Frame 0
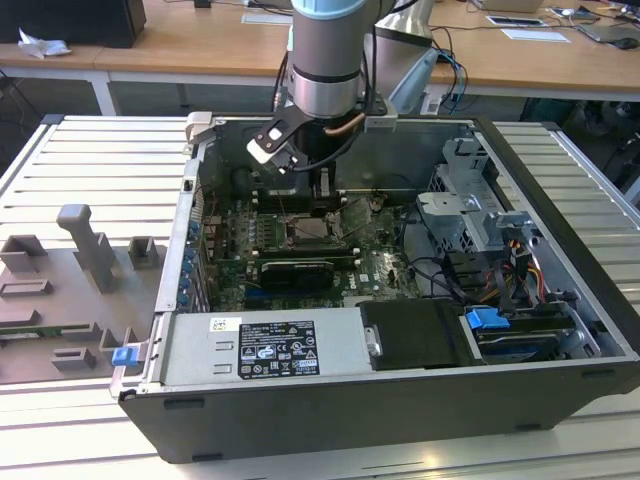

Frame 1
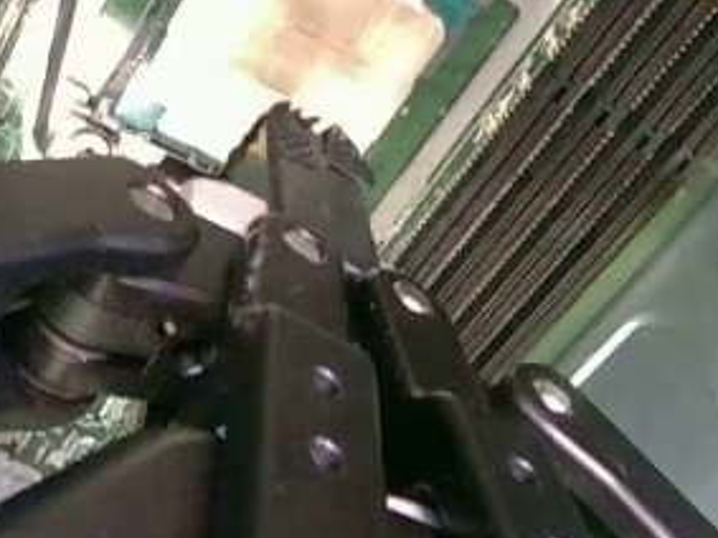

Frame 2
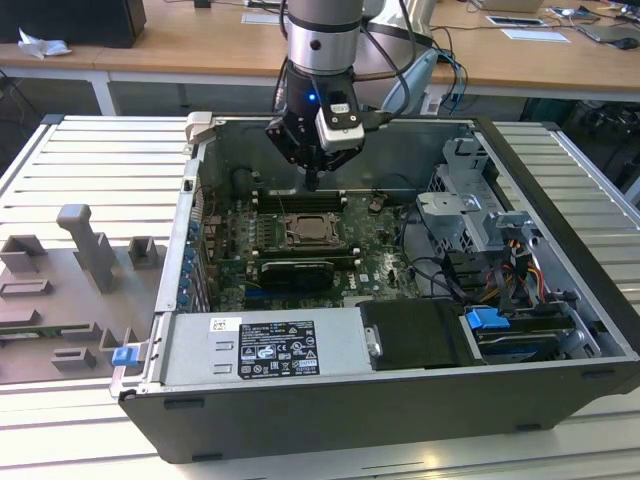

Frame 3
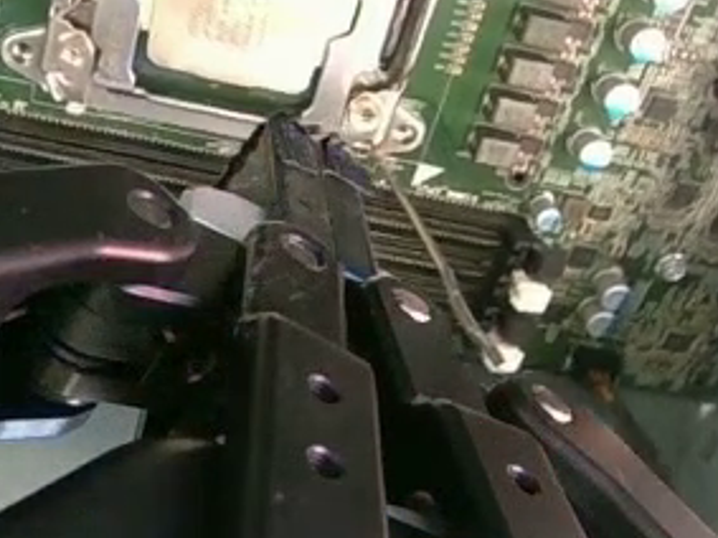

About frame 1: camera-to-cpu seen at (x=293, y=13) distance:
17.0 centimeters
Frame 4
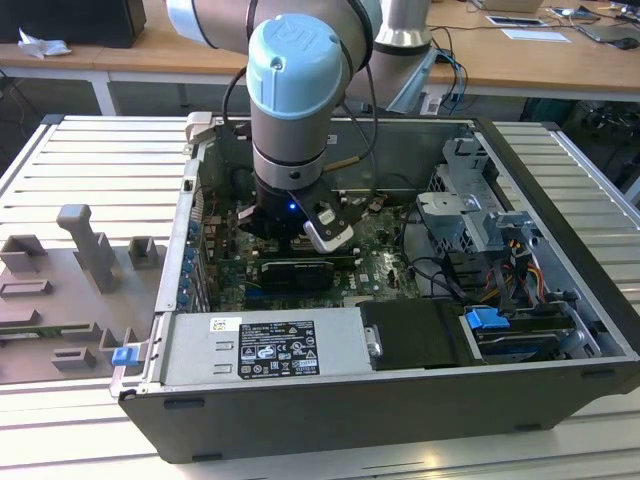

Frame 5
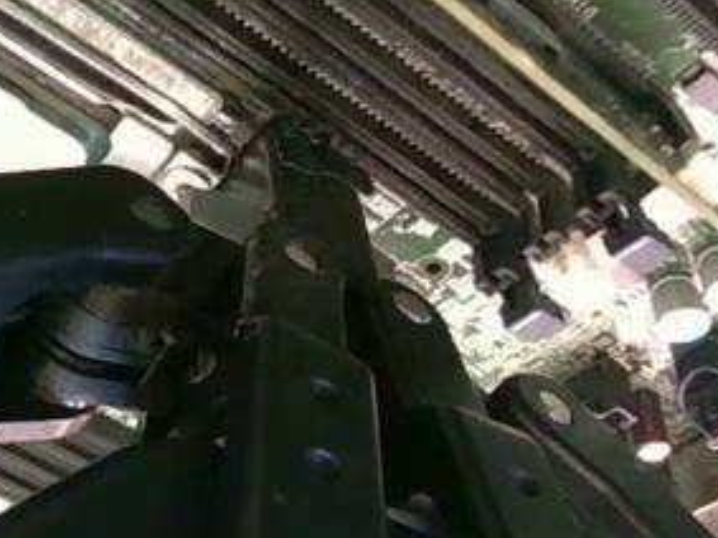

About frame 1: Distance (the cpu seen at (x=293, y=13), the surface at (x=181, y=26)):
1.9 centimeters
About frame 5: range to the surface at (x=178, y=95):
15.1 centimeters
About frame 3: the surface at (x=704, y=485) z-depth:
26.0 centimeters
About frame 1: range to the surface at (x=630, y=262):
21.8 centimeters
